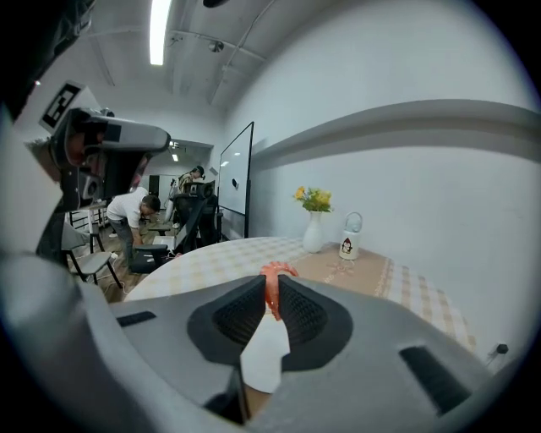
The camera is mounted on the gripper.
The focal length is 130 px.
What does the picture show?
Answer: A gripper's wide-angle view of a checkered tablecloth on a table with a vase of yellow flowers and a small white container, with people and chairs in the room behind.
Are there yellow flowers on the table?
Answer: Yes, there are.
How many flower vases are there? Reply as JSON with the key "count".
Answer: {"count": 1}
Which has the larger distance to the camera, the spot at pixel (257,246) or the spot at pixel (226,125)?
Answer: The spot at pixel (226,125).
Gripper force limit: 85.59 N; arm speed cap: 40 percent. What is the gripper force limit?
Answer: 85.59 N
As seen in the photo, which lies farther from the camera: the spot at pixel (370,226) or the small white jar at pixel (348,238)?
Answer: The spot at pixel (370,226).
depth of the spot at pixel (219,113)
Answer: 2494 mm.
